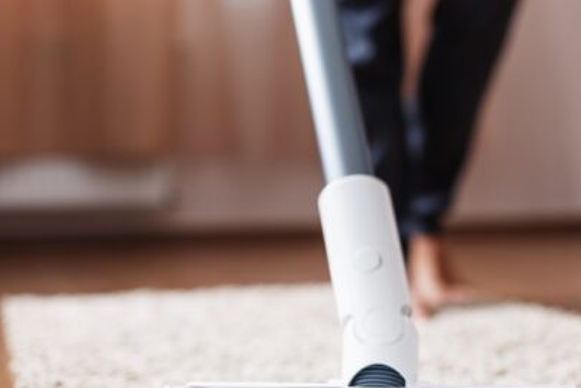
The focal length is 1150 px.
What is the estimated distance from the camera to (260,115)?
2957 millimetres

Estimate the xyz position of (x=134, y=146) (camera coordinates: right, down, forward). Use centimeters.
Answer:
(-38, -12, 281)

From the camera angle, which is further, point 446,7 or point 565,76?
point 565,76

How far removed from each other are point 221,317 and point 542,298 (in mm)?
518

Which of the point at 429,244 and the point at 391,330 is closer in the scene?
the point at 391,330

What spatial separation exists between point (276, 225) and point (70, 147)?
64 cm

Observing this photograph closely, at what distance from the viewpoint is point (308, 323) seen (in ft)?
4.71

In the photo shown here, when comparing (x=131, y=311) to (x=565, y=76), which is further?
(x=565, y=76)

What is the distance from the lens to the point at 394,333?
2.39 feet

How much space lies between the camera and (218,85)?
2.94 m

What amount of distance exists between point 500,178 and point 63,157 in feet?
4.25

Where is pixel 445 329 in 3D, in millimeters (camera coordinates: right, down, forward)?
(184, 160, 1353)

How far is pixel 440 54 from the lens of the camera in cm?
157

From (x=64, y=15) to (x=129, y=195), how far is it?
0.46 meters

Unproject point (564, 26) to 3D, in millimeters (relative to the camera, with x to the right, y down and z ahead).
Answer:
(811, -495, 3396)

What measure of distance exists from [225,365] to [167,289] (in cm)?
79

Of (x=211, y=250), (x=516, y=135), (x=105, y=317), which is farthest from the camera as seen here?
(x=516, y=135)

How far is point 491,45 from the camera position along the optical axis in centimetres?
156

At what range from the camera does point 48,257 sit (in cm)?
255

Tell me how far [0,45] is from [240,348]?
171 centimetres

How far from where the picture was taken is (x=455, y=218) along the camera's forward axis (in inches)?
132

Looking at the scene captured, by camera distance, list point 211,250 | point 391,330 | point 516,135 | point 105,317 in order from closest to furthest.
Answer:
point 391,330 < point 105,317 < point 211,250 < point 516,135

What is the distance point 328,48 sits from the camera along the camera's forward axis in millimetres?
857
